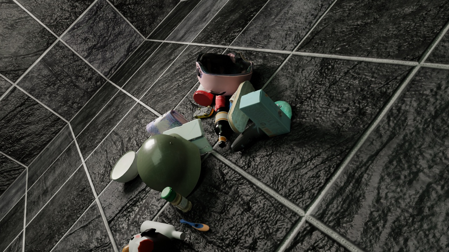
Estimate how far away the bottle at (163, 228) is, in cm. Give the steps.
Edge pixels: (140, 225), (185, 235)
Actual size across the view ≈ 14.7 cm
Size in the image = √((185 - 140)² + (235 - 225)²) = 46 px
Focal length ≈ 320 px
Distance = focal length × actual size / size in the image = 320 × 14.7 / 46 = 102.3 cm
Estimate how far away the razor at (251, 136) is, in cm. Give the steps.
Edge pixels: (231, 147), (261, 129)
Actual size across the view ≈ 11.6 cm
Size in the image = √((261 - 231)² + (147 - 129)²) = 35 px
Distance = focal length × actual size / size in the image = 320 × 11.6 / 35 = 106.1 cm
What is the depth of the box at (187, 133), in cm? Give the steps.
Edge pixels: (163, 133), (200, 119)
Actual size across the view ≈ 15.2 cm
Size in the image = √((200 - 163)² + (133 - 119)²) = 40 px
Distance = focal length × actual size / size in the image = 320 × 15.2 / 40 = 121.6 cm
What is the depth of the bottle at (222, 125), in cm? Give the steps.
Edge pixels: (217, 110), (225, 146)
Actual size across the view ≈ 13.4 cm
Size in the image = √((225 - 217)² + (146 - 110)²) = 37 px
Distance = focal length × actual size / size in the image = 320 × 13.4 / 37 = 115.9 cm
